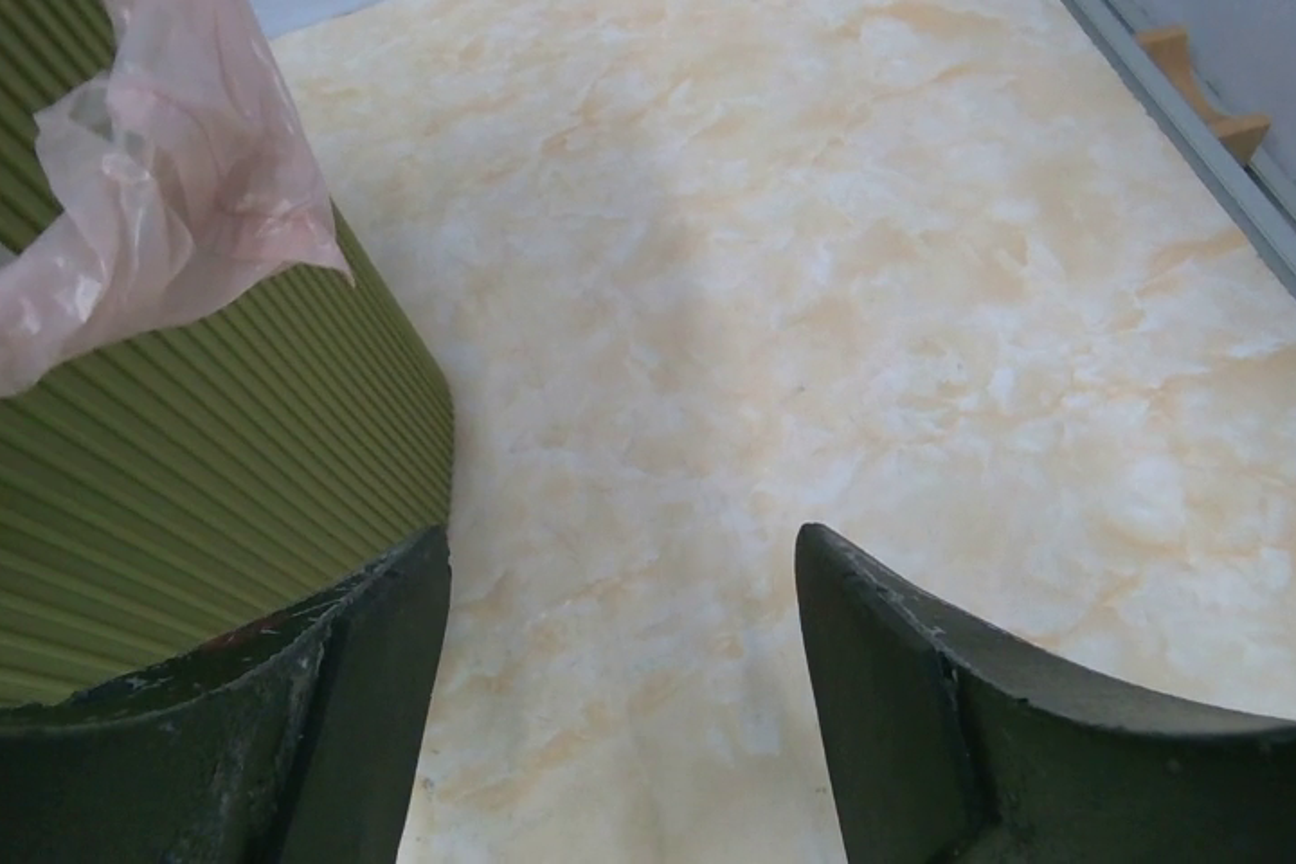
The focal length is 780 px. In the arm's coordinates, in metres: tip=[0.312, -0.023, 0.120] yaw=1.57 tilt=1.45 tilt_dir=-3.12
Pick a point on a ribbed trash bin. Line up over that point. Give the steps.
Ribbed trash bin: at (150, 504)
Spot straight below the gripper: (707, 693)
Gap right in the picture ≈ -0.091 m
Gap up in the picture ≈ 0.009 m
Picture right, in the arm's axes = (cos(yaw), sin(yaw)) = (cos(1.57), sin(1.57)) = (0.001, 1.000)
Picture up, in the arm's axes = (-sin(yaw), cos(yaw)) = (-1.000, 0.001)
Move = gap right * picture right + gap up * picture up = -0.091 * (0.001, 1.000) + 0.009 * (-1.000, 0.001) = (-0.009, -0.091) m
Goal = tip + move = (0.312, -0.023) + (-0.009, -0.091) = (0.303, -0.114) m
Distance to move = sqrt((-0.009)^2 + (-0.091)^2) = 0.091 m
Lined up already (within 0.02 m)? 0.091 >= 0.02, so no
